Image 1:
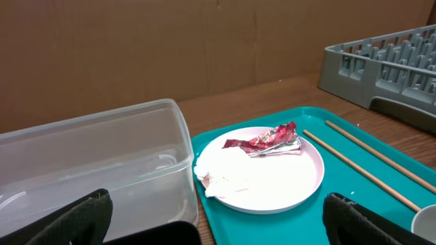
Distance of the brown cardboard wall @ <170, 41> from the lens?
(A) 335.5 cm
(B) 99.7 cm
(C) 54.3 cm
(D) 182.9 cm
(C)
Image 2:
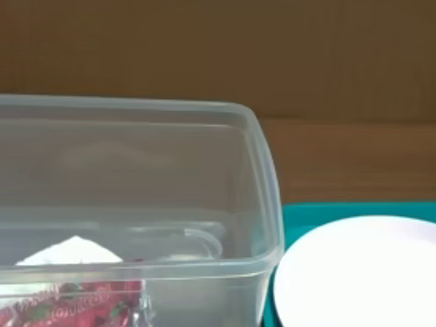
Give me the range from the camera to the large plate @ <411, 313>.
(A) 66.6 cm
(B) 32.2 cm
(B)
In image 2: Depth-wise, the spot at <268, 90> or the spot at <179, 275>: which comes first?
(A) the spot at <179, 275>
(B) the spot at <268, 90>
(A)
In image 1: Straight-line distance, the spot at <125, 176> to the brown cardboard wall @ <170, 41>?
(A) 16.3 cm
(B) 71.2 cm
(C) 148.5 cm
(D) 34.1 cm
(D)
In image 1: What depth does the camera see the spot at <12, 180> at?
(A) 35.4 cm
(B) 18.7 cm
(A)
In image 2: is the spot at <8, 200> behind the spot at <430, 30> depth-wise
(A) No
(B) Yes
(A)
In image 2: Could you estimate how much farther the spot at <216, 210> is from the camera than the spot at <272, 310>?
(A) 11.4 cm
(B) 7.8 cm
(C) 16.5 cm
(B)
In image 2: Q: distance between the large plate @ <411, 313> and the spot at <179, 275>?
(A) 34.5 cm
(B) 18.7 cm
(B)
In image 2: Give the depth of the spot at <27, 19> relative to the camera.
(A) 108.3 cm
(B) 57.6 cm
(B)
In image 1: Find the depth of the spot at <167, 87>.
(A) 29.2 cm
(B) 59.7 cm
(B)
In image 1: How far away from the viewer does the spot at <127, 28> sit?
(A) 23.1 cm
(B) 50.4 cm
(B)
